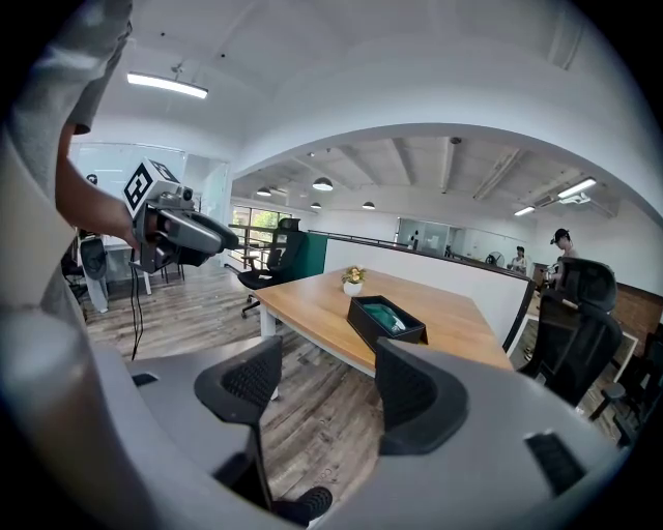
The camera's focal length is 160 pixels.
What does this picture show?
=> It is a wide-angle view of an open office with a wooden table, black office chairs, a wood-look floor and a person's hand holding a gripper device on the left.
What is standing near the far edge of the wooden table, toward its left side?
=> It is a small plant with yellowish flowers in a white pot.
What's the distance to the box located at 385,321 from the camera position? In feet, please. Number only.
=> 1.3
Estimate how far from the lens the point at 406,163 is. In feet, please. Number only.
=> 13.6
